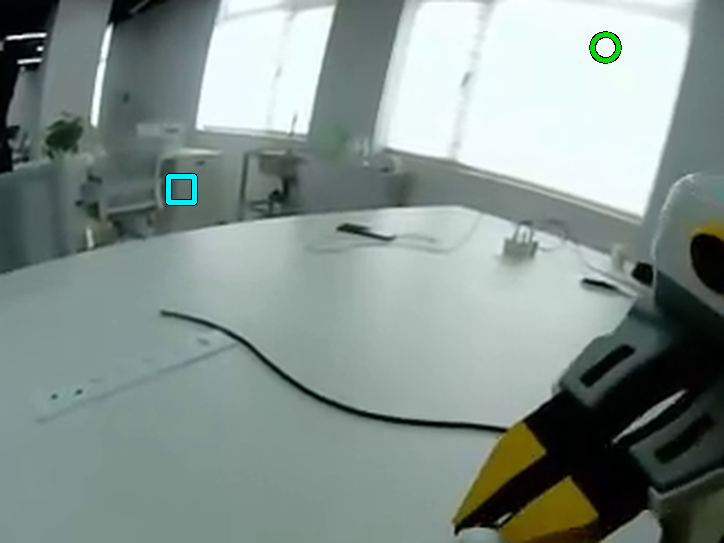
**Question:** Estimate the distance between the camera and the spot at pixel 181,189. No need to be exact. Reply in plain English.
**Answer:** Roughly 3.4 m from the viewpoint.

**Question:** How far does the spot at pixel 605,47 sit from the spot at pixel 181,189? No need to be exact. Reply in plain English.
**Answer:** Just about 3.0 m.

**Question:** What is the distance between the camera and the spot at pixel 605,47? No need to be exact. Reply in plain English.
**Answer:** Around 2.1 m.

